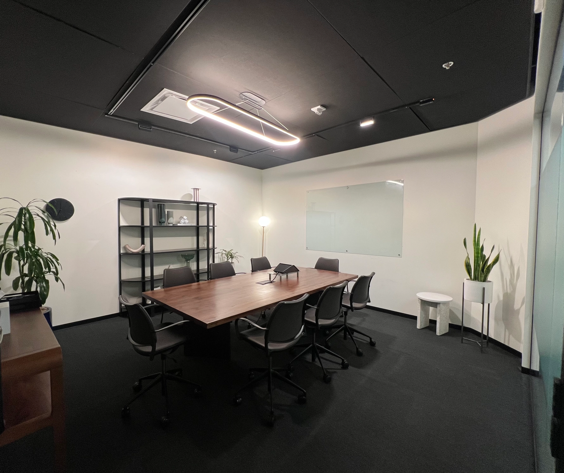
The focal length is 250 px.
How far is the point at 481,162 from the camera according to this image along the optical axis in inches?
140

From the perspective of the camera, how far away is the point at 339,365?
2838mm

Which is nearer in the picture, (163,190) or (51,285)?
(51,285)

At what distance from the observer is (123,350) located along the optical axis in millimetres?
3176

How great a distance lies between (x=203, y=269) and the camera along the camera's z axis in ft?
17.7

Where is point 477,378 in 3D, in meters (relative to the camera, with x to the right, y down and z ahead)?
(2.04, 1.48, 2.60)

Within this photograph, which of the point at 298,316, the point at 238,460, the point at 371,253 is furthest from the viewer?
the point at 371,253

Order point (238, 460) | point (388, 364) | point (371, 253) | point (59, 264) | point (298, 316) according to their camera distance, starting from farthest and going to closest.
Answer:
point (371, 253) > point (59, 264) > point (388, 364) > point (298, 316) > point (238, 460)

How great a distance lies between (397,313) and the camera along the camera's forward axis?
173 inches

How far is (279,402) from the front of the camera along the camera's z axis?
2219 mm

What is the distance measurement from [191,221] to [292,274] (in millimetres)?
2619

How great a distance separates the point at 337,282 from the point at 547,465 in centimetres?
233

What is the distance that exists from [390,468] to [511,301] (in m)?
2.70

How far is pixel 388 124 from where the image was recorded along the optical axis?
3.71 meters

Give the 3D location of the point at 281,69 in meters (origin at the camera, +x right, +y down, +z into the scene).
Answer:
(0.00, -1.57, 2.36)

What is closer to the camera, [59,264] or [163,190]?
[59,264]

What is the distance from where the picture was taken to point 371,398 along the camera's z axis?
2.28 meters

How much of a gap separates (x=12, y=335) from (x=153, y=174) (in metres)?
3.73

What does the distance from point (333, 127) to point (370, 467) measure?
384 centimetres

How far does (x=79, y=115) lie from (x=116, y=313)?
314 cm

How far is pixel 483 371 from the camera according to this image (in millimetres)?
2730

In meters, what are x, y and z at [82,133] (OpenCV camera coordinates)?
(-3.15, -1.62, 3.95)

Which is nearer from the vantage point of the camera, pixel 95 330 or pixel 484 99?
pixel 484 99
